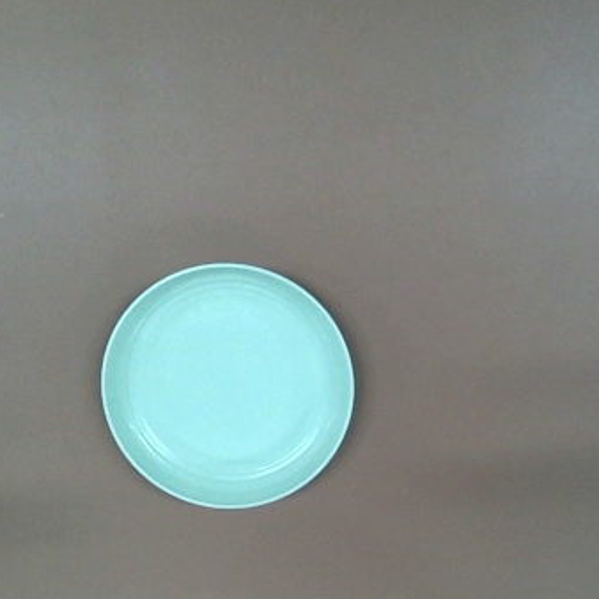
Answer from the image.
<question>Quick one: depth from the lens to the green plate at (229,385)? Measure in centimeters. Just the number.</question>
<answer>56.0</answer>
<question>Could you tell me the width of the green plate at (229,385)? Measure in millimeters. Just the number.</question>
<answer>199</answer>
